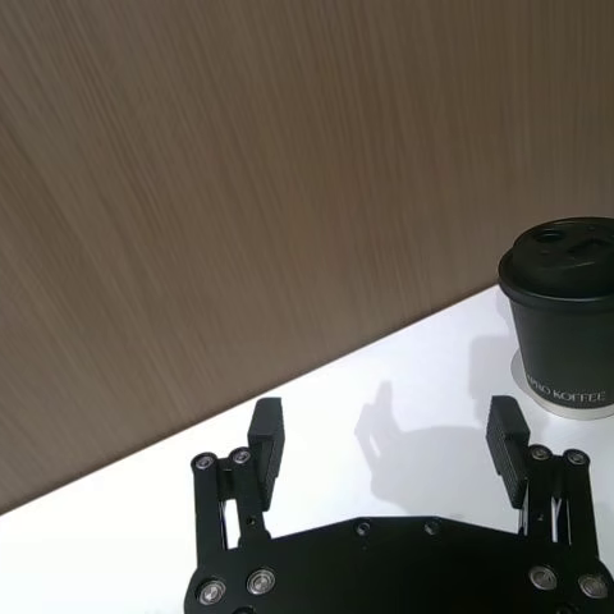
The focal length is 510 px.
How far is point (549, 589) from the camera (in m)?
0.11
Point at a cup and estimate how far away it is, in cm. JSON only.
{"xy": [581, 321], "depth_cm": 26.1}
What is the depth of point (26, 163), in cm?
27.6
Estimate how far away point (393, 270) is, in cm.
41.7
